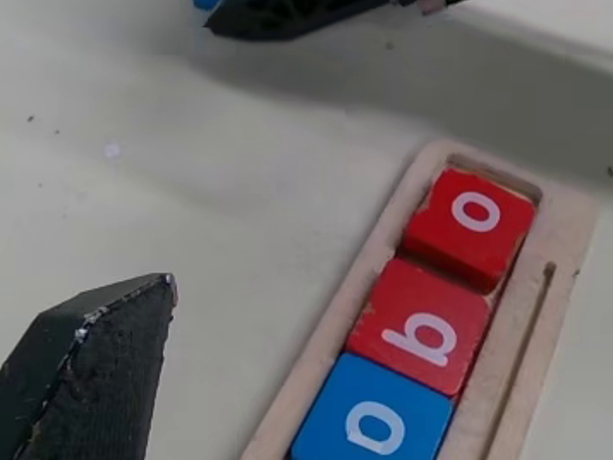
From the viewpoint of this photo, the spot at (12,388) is 6.8 centimeters away.
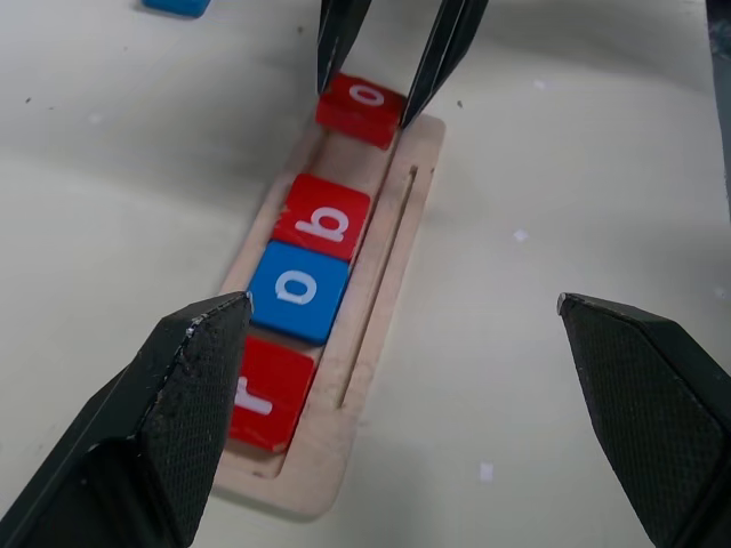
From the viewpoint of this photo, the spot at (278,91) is 21.0 centimeters away.
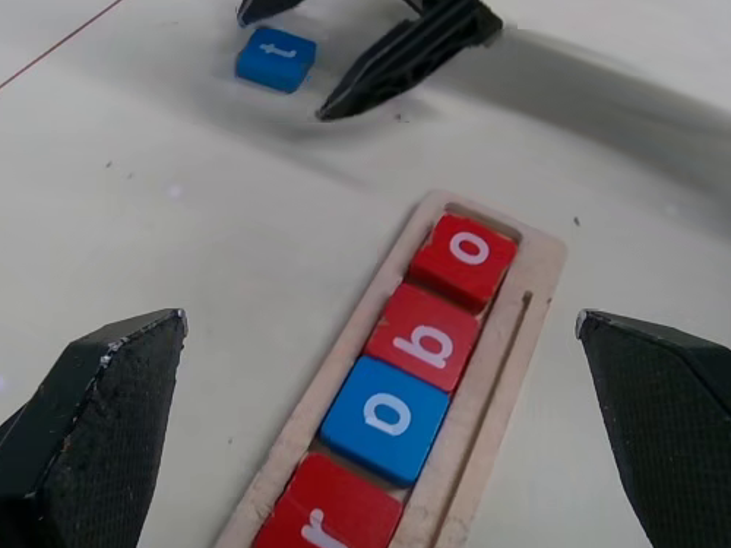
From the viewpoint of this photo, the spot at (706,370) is 7.4 centimeters away.
